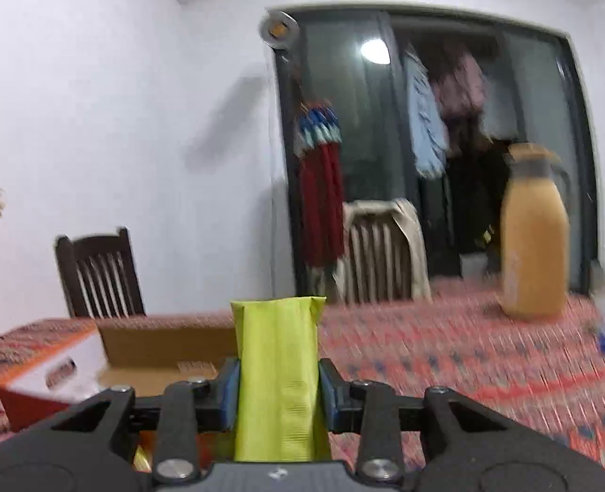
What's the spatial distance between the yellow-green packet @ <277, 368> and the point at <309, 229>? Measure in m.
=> 1.51
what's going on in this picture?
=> a gripper is holding a shiny packet over a table with a patterned cloth, with an open box, a jug, chairs and hanging clothes around it.
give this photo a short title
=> gripper holding a packet at a table
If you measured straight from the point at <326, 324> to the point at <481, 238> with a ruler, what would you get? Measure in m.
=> 3.44
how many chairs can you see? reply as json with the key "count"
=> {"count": 2}
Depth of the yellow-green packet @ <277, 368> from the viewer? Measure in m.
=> 0.11
